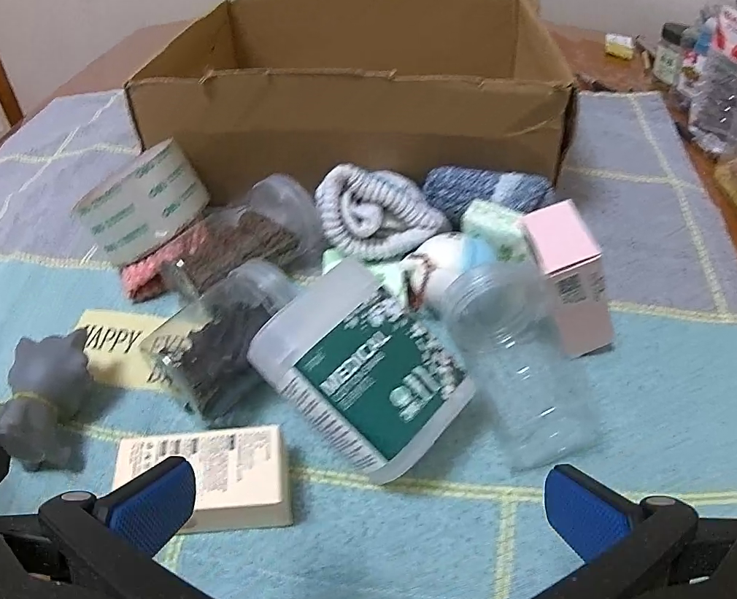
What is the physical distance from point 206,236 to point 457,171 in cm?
14.4

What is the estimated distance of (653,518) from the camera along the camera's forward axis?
0.254ft

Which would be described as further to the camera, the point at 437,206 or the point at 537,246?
the point at 437,206

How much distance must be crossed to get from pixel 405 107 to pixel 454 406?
6.47 inches

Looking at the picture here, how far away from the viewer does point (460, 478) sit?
21.9cm

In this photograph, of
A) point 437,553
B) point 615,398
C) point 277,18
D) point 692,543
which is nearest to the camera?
point 692,543

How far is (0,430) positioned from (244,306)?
0.131m

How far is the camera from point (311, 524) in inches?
8.15

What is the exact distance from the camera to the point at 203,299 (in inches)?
9.72

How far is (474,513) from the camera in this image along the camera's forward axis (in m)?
0.208

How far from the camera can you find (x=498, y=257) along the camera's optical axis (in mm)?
276

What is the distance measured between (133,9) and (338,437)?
1.266m

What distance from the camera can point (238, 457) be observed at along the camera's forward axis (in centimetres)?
20.8

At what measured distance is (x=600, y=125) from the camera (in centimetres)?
44.6

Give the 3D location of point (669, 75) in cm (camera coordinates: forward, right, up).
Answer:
(50.3, 33.3, 25.6)

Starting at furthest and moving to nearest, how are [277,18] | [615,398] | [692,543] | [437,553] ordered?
[277,18]
[615,398]
[437,553]
[692,543]

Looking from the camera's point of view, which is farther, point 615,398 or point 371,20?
point 371,20

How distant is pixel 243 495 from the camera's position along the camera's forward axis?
0.197m

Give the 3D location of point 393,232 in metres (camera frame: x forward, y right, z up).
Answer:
(0.290, 0.013, 0.036)

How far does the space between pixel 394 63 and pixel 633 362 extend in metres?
0.328

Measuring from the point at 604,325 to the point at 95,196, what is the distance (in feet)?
0.907

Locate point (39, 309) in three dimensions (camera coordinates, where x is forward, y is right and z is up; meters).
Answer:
(0.299, -0.208, -0.003)

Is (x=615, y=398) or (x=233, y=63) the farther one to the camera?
(x=233, y=63)
